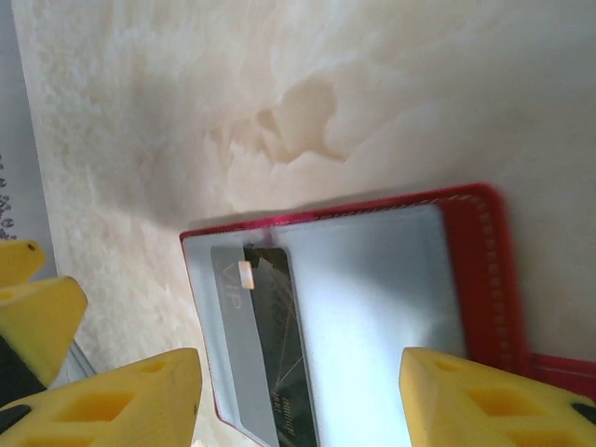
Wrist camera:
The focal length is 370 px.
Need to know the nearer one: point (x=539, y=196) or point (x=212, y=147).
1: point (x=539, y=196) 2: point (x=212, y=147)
1
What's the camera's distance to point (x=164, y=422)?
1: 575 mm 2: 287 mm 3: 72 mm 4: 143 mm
3
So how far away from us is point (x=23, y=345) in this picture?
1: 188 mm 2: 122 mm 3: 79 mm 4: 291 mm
2
